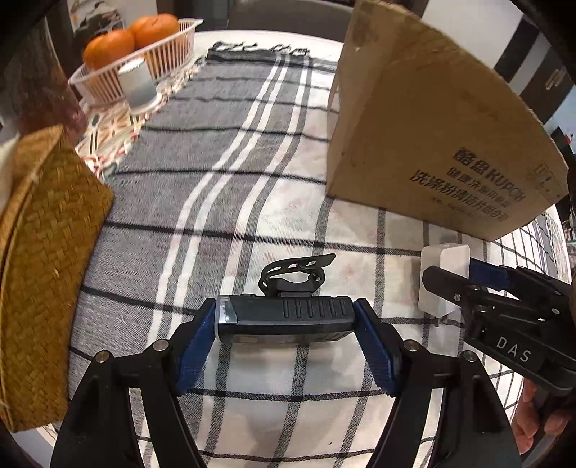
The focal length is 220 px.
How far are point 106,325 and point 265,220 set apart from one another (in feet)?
0.523

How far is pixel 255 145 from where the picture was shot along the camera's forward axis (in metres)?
0.195

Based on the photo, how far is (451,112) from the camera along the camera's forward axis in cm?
7.6

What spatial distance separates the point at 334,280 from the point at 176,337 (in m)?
0.114

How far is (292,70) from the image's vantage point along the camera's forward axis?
26.2 cm

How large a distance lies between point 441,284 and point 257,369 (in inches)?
5.38

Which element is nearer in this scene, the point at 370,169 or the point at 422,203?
the point at 370,169

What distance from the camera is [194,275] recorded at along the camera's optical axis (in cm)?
14.9

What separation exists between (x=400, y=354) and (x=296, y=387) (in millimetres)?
89

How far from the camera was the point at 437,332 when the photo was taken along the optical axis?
0.150 metres

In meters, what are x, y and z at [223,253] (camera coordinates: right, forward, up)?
(-0.045, 0.157, -0.006)

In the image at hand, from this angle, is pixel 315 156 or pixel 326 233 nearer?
pixel 326 233

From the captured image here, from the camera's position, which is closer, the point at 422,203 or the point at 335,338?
the point at 335,338

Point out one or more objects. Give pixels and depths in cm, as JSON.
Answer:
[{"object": "black bike light", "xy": [284, 317], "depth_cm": 10.1}]

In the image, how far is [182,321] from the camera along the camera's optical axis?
0.137m

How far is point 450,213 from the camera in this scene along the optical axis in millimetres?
159

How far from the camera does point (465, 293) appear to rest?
0.095 meters

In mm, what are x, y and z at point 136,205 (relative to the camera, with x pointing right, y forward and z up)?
(-132, 163, 35)
